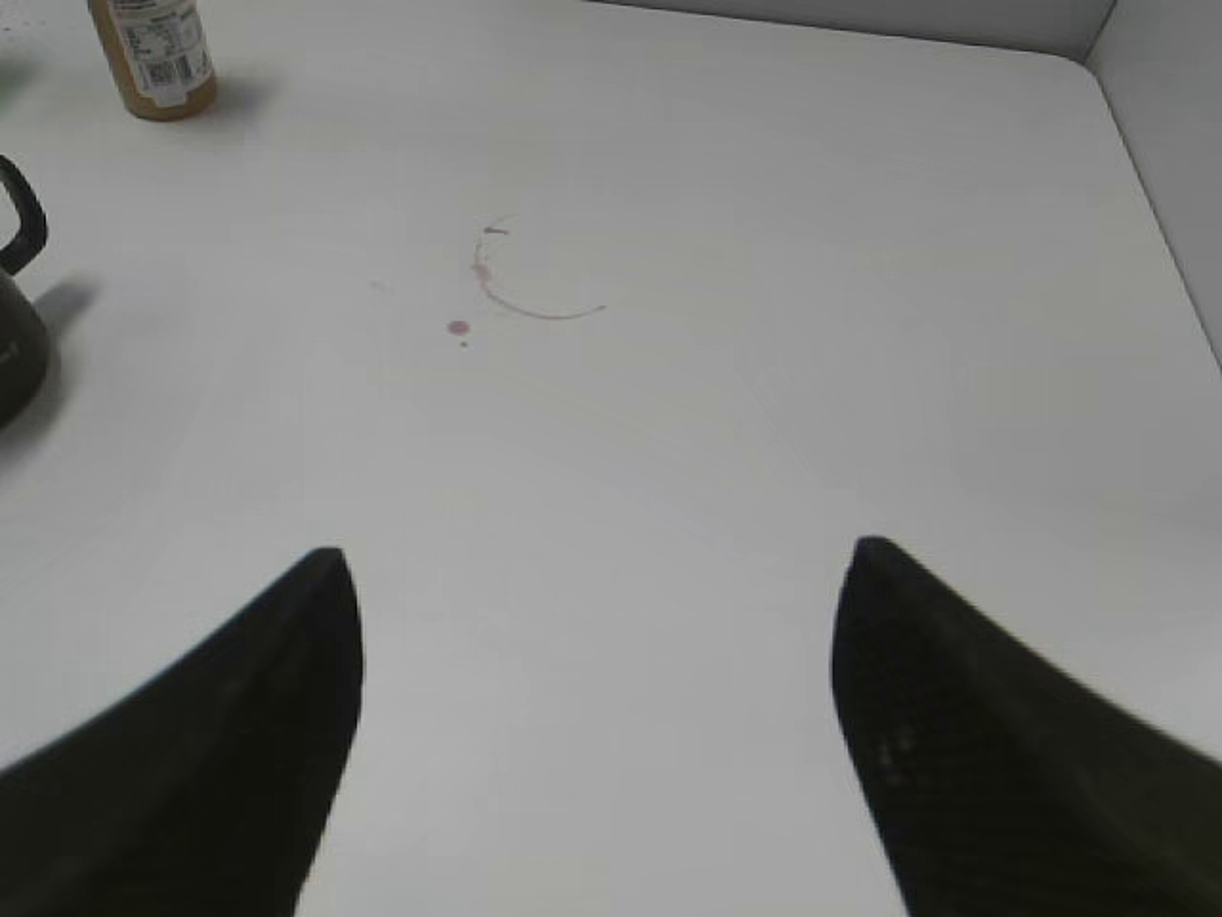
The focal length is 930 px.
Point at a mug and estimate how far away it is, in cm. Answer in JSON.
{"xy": [23, 335], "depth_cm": 37.9}
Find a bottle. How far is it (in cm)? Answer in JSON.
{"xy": [155, 42], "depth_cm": 48.0}
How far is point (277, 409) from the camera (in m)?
0.401
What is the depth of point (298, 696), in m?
0.097
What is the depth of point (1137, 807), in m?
0.067
